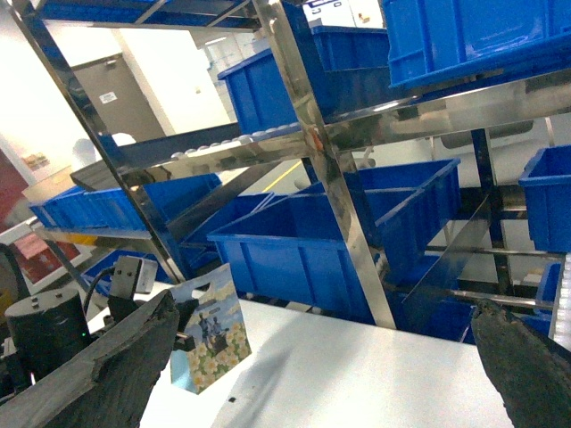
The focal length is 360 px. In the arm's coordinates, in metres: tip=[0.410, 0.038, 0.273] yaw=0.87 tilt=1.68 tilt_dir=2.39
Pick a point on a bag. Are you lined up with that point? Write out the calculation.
Bag: pixel (214, 334)
Going straight down, the gripper lands: below the picture
Gap right in the picture ~ -0.223 m
Gap up in the picture ~ 0.316 m
Picture right, in the arm's axes = (cos(yaw), sin(yaw)) = (cos(0.87), sin(0.87)) = (0.645, 0.764)
Picture up, in the arm's axes = (-sin(yaw), cos(yaw)) = (-0.764, 0.645)
Move = gap right * picture right + gap up * picture up = -0.223 * (0.645, 0.764) + 0.316 * (-0.764, 0.645) = (-0.385, 0.033) m
Target = tip + move = (0.410, 0.038) + (-0.385, 0.033) = (0.025, 0.071) m
Distance to move = sqrt((-0.385)**2 + 0.033**2) = 0.386 m
Lined up (within 0.02 m)? 0.386 >= 0.02, so no
